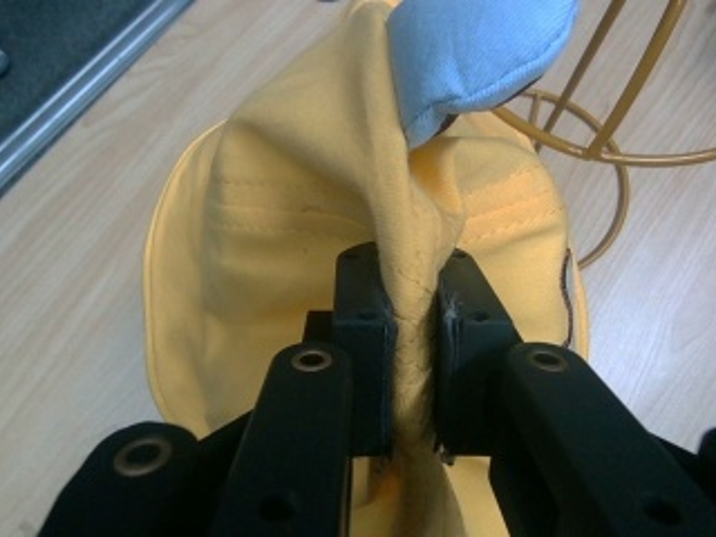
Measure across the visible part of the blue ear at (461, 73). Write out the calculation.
Physical size ≈ 2.8 cm
Edge pixels: (392, 73), (544, 73)
Apparent size = 544 - 392 = 152 px
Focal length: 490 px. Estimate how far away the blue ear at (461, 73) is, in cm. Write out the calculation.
Distance from the camera = focal length * physical size / apparent size = 490 * 2.8 / 152 = 9.0 cm
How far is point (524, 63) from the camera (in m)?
0.081
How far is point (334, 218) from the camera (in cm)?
12.8
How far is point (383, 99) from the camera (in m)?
0.094
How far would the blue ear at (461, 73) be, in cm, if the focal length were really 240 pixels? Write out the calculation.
Distance from the camera = focal length * physical size / apparent size = 240 * 2.8 / 152 = 4.4 cm
